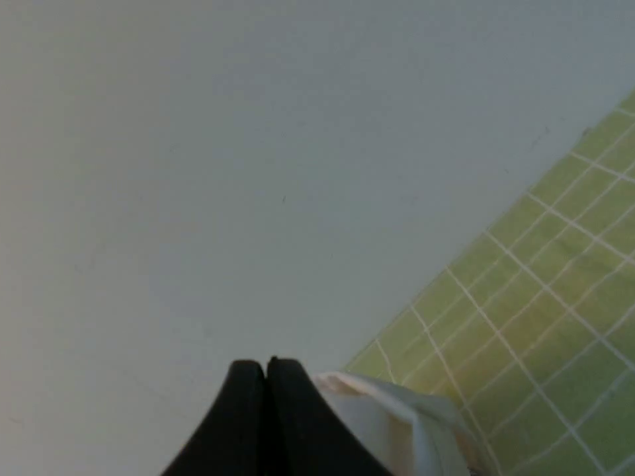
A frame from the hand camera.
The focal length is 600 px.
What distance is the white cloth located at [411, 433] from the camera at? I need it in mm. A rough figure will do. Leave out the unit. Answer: 271
